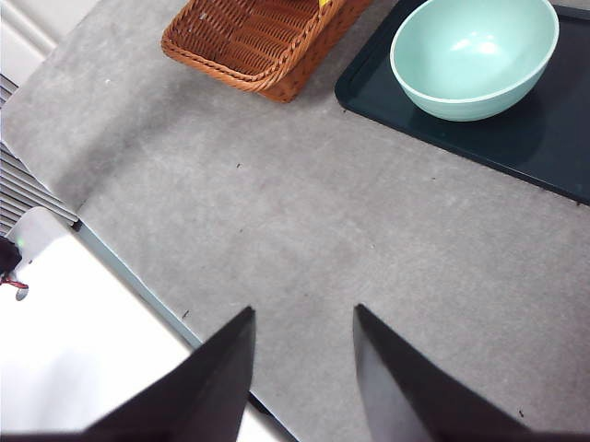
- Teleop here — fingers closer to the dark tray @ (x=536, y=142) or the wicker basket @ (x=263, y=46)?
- the dark tray
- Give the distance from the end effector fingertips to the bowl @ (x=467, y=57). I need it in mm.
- 340 millimeters
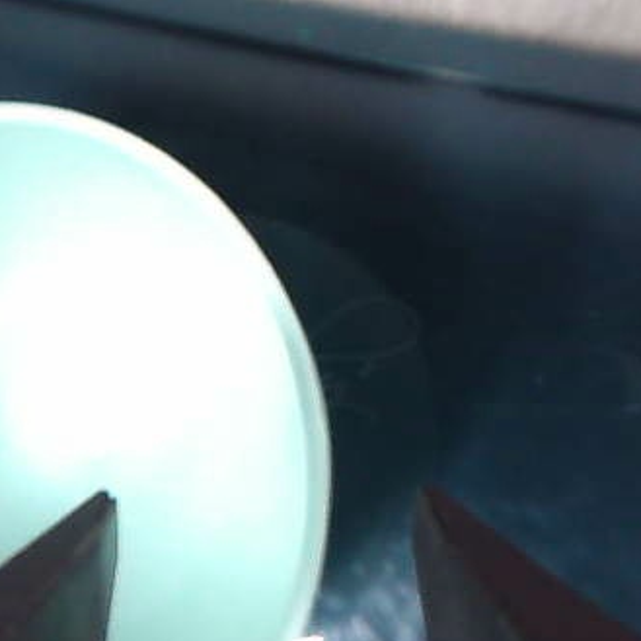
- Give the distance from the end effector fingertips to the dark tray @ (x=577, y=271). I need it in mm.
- 83 millimeters
